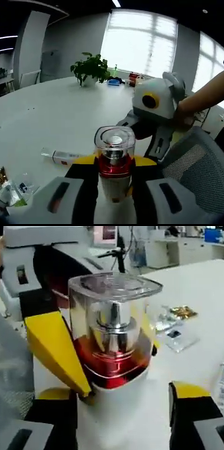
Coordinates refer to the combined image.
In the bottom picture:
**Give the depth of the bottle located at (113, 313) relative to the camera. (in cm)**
About 6.8 cm.

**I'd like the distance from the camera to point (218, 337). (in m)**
About 0.270 m.

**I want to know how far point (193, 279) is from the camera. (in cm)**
About 55.3 cm.

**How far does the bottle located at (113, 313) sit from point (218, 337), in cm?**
About 29.0 cm.

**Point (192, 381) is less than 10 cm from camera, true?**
Nope.

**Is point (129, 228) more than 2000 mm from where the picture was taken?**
Yep.

